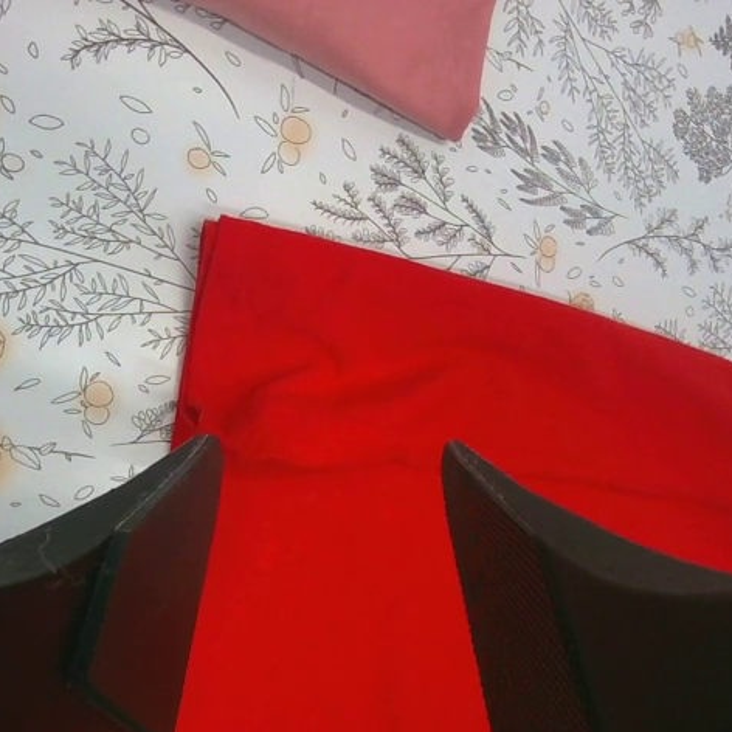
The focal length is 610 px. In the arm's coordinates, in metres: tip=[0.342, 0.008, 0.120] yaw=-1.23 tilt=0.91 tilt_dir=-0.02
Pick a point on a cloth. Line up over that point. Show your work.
Cloth: at (338, 360)
Where the gripper would land: (230, 414)
Offset right in the image ≈ 0.048 m
Offset up in the image ≈ 0.020 m
Image right, in the arm's axes = (cos(yaw), sin(yaw)) = (cos(-1.23), sin(-1.23)) = (0.334, -0.942)
Image up, in the arm's axes = (-sin(yaw), cos(yaw)) = (0.942, 0.334)
Move = offset right × image right + offset up × image up = 0.048 × (0.334, -0.942) + 0.020 × (0.942, 0.334) = (0.035, -0.039) m
Goal = tip + move = (0.342, 0.008) + (0.035, -0.039) = (0.377, -0.031) m
Length of the move = √(0.035² + (-0.039)²) = 0.052 m
Already lined up (within 0.02 m)? 0.052 ≥ 0.02, so no
